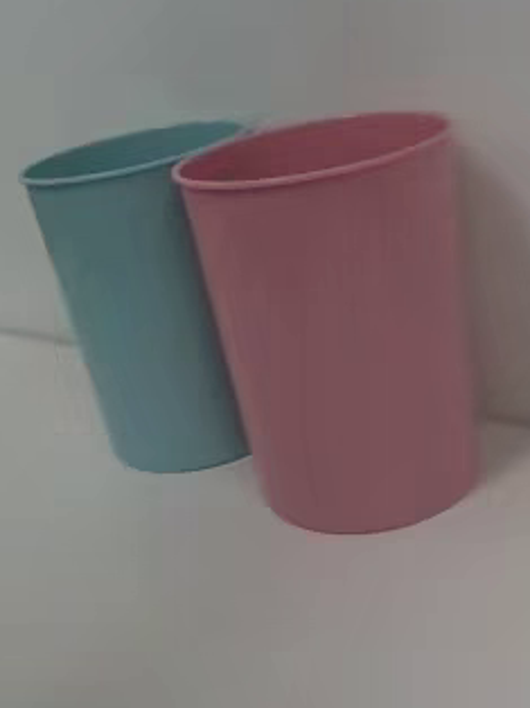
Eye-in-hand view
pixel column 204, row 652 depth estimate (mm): 465
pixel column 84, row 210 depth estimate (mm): 560
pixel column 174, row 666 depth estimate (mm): 460
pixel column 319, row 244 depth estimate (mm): 453
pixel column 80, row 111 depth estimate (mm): 758
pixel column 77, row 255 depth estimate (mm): 581
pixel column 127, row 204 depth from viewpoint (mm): 554
